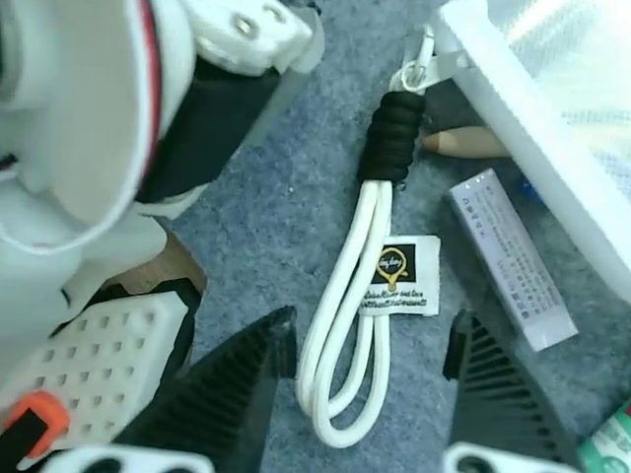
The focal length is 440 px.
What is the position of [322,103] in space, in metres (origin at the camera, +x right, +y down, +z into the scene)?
(-0.002, -0.049, 0.165)

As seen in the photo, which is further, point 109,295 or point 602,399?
point 109,295

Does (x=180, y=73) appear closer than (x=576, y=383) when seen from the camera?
Yes

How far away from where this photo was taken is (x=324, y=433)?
0.483 feet

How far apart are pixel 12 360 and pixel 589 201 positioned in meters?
0.20

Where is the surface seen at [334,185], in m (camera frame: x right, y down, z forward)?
(0.003, -0.019, 0.165)

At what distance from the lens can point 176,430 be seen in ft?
0.27

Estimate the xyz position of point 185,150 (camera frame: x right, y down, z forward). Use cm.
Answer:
(-2.6, -1.6, 8.1)

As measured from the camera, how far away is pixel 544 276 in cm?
14.1

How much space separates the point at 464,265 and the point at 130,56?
12.8 centimetres

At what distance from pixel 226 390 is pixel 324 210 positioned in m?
0.09

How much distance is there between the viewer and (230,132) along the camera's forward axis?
0.285ft

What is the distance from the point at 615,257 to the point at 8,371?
20.6 centimetres

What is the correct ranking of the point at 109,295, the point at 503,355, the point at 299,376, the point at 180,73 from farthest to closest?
1. the point at 109,295
2. the point at 299,376
3. the point at 503,355
4. the point at 180,73

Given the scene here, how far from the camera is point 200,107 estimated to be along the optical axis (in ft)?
0.24

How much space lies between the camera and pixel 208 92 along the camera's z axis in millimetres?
73

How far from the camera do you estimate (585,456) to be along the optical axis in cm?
14.3

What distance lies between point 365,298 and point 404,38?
0.09 m

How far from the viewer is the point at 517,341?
0.16 metres

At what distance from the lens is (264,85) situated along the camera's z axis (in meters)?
0.08

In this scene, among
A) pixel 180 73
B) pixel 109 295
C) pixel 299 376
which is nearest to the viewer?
pixel 180 73

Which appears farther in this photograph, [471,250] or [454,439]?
[471,250]

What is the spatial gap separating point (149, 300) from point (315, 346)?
2.50 inches
